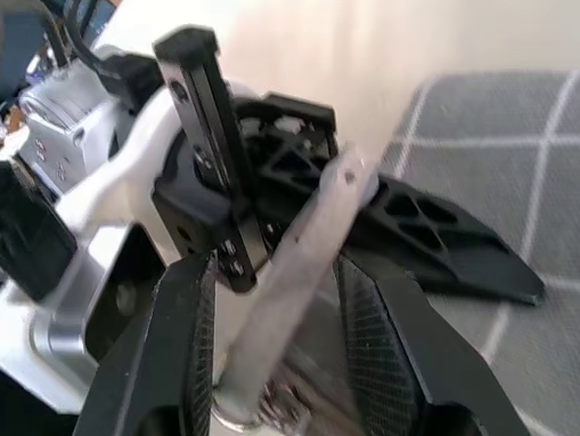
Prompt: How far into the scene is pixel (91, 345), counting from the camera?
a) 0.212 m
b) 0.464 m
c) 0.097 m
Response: c)

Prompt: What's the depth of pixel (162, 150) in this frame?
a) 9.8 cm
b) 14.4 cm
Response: b)

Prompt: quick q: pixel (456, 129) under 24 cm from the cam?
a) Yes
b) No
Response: a)

